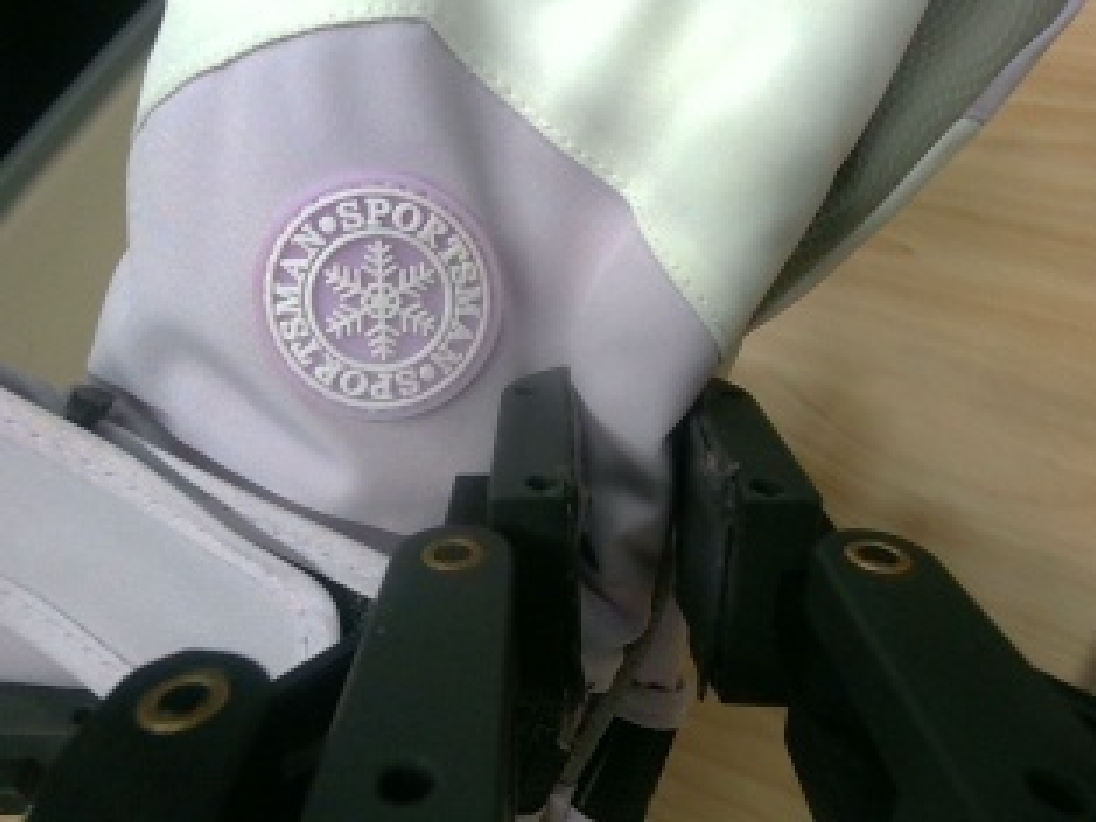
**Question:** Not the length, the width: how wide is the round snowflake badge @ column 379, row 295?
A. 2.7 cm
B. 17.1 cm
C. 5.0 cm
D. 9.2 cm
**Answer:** A

